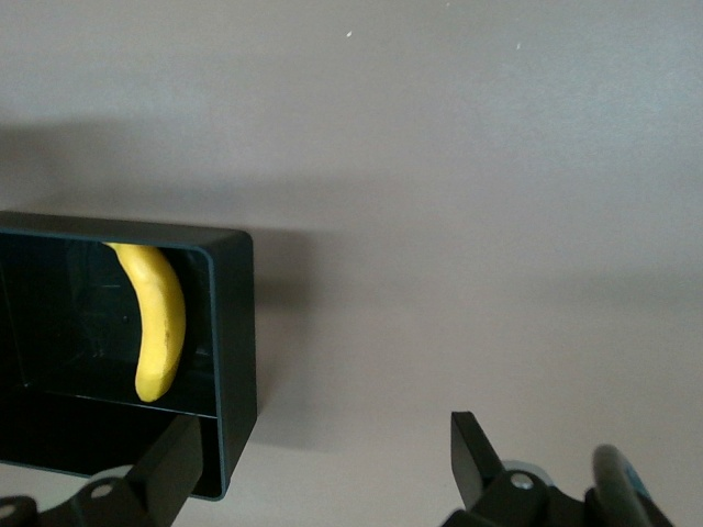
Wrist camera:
what in-plane offset gets the end effector aligned with the banana in the wrist cam view -> 17.7 centimetres left and 2.1 centimetres up.
Distance from the jaw tips to the banana along the approach axis? -> Approx. 24.0 centimetres.
